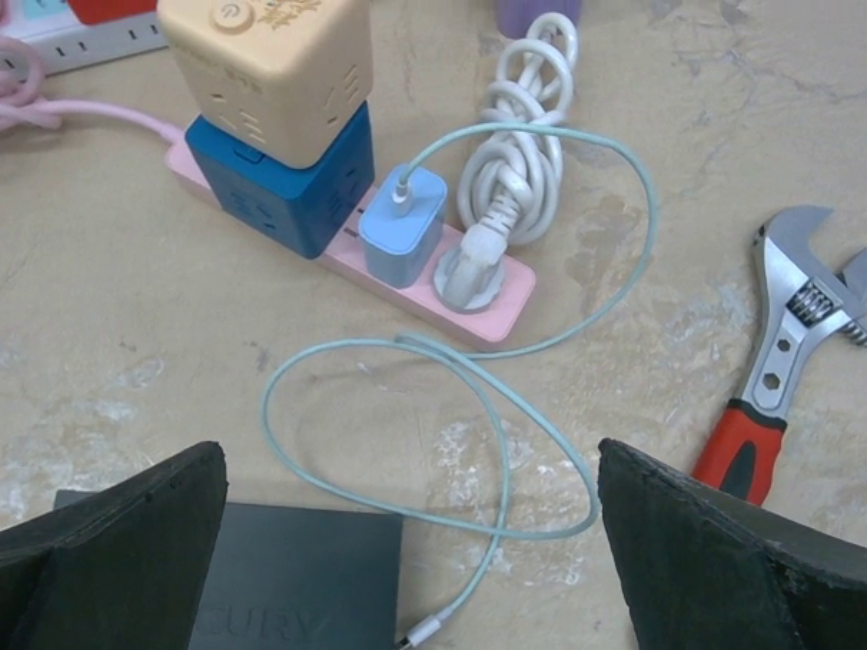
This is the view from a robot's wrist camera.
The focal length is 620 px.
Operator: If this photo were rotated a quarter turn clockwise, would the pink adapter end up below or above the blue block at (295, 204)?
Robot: Below.
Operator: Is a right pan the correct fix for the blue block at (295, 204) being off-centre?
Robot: No.
